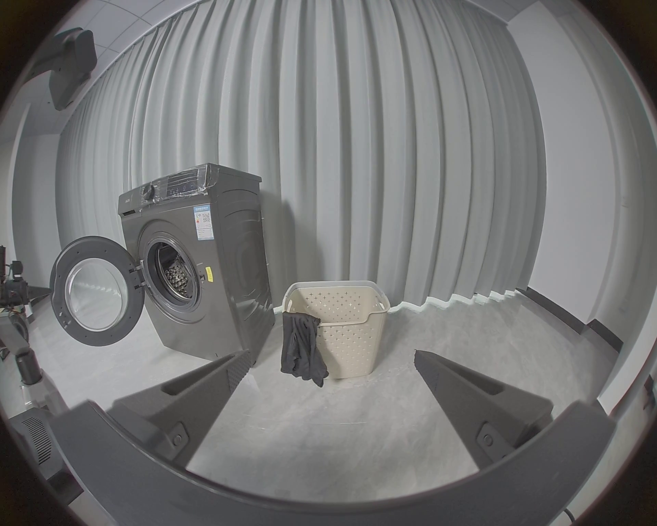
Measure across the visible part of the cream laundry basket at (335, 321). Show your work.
Actual size ≈ 42.2 cm
Edges: (335, 281), (337, 378)
Apparent size = √((337 - 335)² + (378 - 281)²) = 97 px
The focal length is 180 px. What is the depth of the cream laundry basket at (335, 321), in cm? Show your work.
Distance from the camera = focal length × actual size / apparent size = 180 × 42.2 / 97 = 78.3 cm
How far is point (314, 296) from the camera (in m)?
0.81
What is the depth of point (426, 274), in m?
1.08
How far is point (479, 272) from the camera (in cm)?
109.2
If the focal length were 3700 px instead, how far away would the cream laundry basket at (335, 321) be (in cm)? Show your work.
Distance from the camera = focal length × actual size / apparent size = 3700 × 42.2 / 97 = 1609.7 cm
